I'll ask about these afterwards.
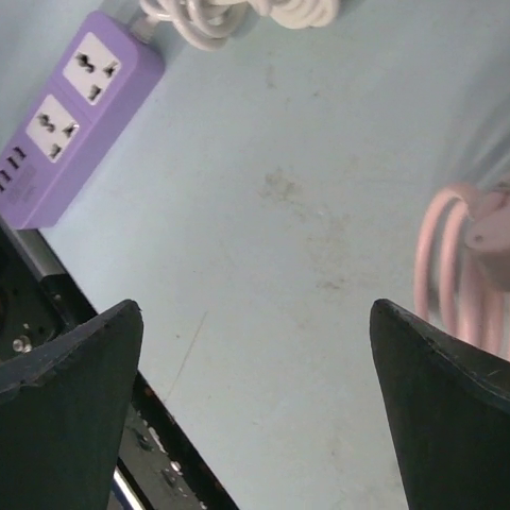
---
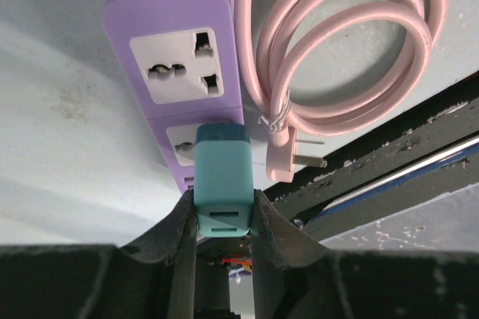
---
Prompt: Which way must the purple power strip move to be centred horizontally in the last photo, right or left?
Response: right

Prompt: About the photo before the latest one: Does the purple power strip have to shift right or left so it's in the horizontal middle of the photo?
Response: right

